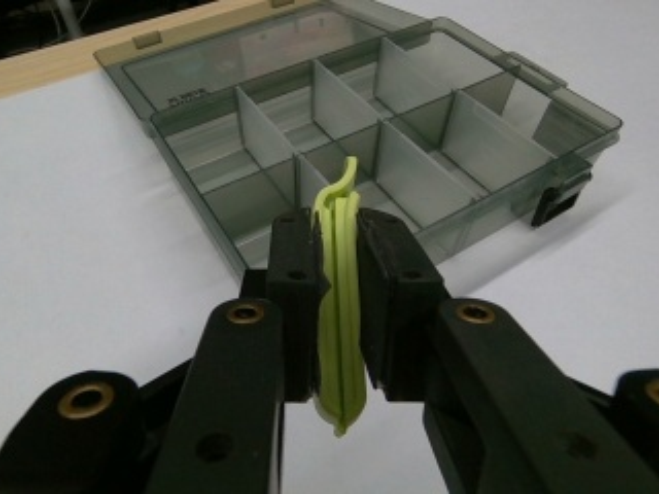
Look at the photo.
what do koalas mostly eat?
eucalyptus leaves

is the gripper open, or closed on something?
it's closed on something soft and thin.

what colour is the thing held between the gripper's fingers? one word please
lime

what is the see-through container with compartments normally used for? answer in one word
storage

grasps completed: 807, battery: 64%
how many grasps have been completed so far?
807 grasps have been completed.

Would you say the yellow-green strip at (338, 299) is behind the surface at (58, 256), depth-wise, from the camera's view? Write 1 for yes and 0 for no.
0

